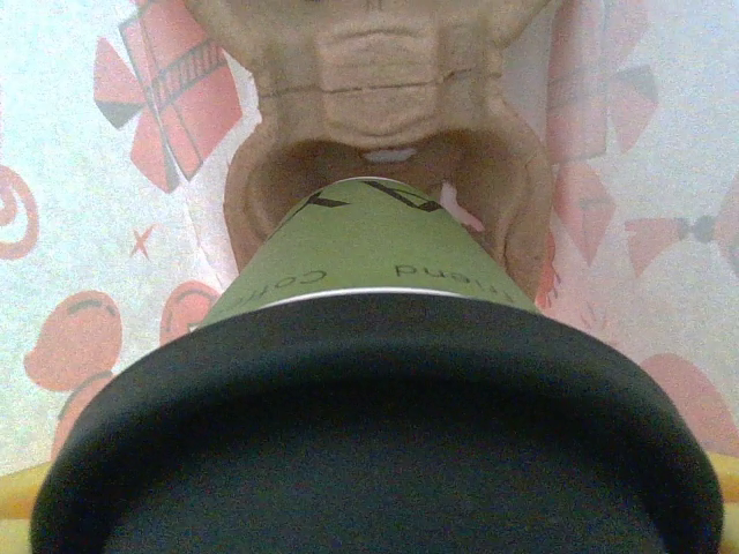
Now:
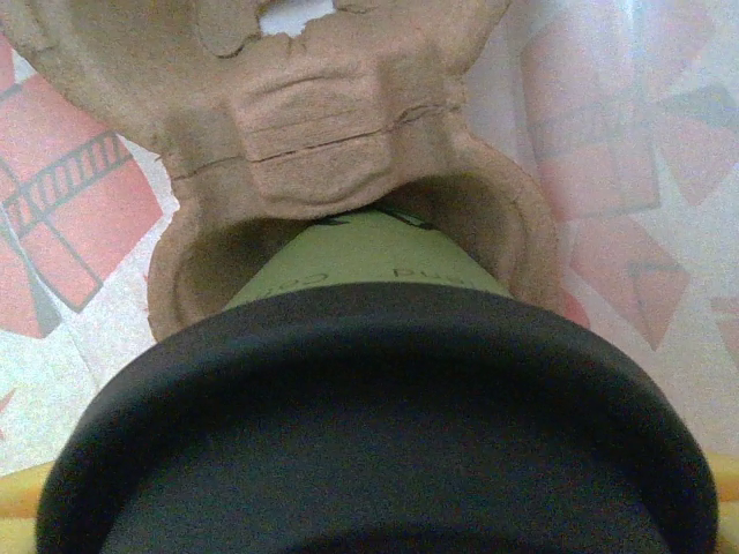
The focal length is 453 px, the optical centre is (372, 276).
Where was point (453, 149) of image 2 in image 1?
moved
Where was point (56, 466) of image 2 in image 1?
on the gripper
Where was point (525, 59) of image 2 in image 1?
out of view
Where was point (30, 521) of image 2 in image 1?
on the gripper
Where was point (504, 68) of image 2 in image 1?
out of view
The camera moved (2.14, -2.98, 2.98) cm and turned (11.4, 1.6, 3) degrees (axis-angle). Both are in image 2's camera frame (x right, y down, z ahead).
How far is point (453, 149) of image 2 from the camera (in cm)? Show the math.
Same point in image 1: it moved, so can't triangulate
Depth by eye ≈ 11.7 cm
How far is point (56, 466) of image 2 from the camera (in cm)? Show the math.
Same point in image 1: it moves with the camera, so can't triangulate
Depth by eye ≈ 6.2 cm
